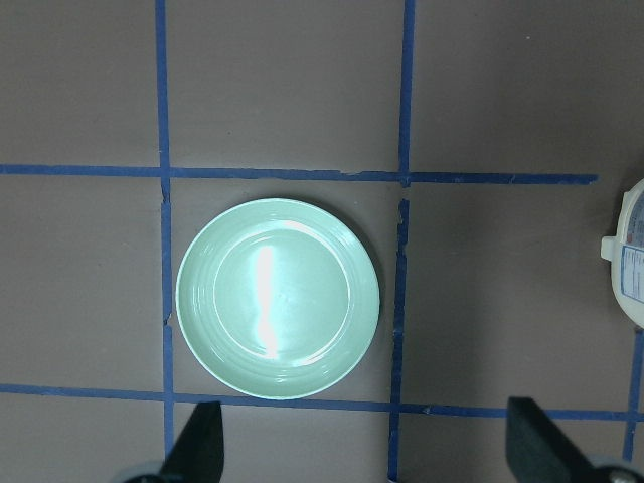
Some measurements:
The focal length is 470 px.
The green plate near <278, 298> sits 18.8 inches from the camera.
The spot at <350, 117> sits 18.0 inches from the camera.
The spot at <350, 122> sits 18.0 inches from the camera.
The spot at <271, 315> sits 18.9 inches from the camera.
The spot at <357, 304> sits 18.5 inches from the camera.
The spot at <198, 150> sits 18.4 inches from the camera.
